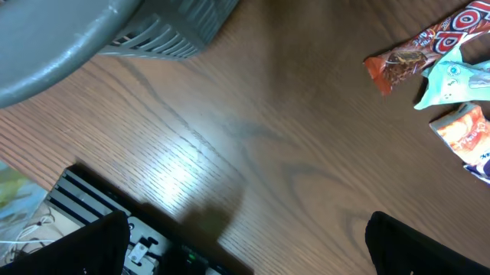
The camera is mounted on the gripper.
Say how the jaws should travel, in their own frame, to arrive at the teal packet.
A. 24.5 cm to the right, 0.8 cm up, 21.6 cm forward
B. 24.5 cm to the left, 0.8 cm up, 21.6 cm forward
A
